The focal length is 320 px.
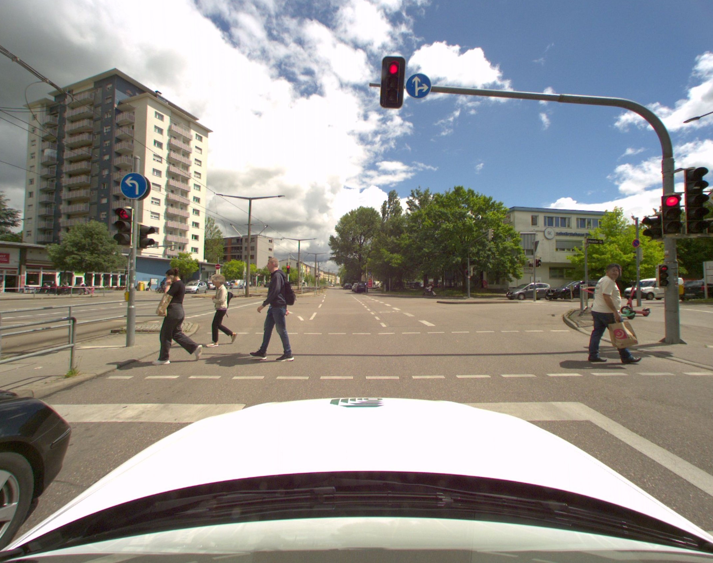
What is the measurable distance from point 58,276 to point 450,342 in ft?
189

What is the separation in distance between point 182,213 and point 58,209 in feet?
85.8

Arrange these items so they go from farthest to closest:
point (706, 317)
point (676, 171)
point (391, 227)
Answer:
point (391, 227) → point (706, 317) → point (676, 171)

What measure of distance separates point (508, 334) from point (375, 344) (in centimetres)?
376

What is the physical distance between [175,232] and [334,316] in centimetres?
6374

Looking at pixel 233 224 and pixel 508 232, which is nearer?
pixel 233 224

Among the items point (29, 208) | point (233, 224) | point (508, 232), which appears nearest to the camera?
point (233, 224)

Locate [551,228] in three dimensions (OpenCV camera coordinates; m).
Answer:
(24.27, -6.52, 40.16)

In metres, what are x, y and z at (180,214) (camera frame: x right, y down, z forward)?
(-35.93, -13.49, 65.31)

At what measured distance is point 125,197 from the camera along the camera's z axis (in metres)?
7.28

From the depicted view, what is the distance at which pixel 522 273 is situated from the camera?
33.8 metres

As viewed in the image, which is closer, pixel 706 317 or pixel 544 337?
pixel 544 337

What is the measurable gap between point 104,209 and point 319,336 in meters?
71.2

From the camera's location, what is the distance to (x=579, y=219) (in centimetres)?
4092

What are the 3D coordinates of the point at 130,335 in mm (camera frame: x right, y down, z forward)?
(-6173, 1453, 8766)

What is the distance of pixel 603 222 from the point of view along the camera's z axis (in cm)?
4176

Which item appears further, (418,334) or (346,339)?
(418,334)

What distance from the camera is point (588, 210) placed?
40884 mm

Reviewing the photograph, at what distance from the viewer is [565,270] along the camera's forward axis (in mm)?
42048

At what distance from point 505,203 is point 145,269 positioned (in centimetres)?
5725

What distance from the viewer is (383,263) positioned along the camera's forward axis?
147 ft

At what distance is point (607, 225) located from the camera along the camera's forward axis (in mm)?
39932

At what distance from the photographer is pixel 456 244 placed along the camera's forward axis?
112 ft
